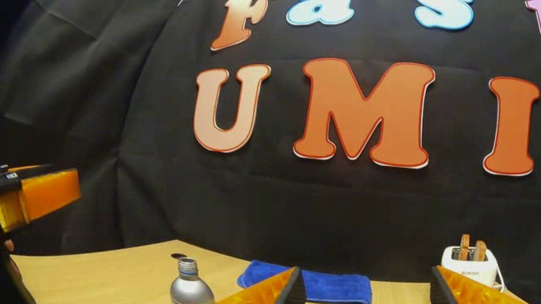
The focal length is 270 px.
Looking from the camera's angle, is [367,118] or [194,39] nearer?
[367,118]

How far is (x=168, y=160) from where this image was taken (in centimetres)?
93.1

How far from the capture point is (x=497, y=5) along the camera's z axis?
514 mm

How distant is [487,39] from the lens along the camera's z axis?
520 mm

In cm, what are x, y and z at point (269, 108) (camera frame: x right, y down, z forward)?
(-0.8, -14.7, 77.8)

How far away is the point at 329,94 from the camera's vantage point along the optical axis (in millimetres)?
708

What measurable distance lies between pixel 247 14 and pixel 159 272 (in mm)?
1027

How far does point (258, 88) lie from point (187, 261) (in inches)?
24.46

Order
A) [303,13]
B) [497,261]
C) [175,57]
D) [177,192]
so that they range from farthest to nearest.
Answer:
[175,57] → [177,192] → [303,13] → [497,261]

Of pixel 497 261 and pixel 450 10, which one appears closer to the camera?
pixel 497 261

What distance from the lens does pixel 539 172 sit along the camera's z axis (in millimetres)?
412

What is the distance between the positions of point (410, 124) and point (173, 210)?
0.852 meters

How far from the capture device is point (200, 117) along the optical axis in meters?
0.893

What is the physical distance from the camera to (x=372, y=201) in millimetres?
639

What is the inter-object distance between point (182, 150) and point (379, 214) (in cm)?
68.3

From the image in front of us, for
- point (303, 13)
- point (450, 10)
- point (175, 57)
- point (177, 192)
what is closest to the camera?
point (450, 10)

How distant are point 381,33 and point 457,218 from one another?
0.663 meters

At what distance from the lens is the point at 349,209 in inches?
26.20

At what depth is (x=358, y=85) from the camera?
0.674 m

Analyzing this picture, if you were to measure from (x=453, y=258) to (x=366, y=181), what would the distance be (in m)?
0.319

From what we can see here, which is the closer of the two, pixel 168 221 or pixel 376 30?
pixel 376 30

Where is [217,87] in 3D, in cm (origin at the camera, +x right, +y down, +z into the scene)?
(-19.6, -24.5, 88.0)

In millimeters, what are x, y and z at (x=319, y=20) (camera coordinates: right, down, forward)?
(126, -502, 775)
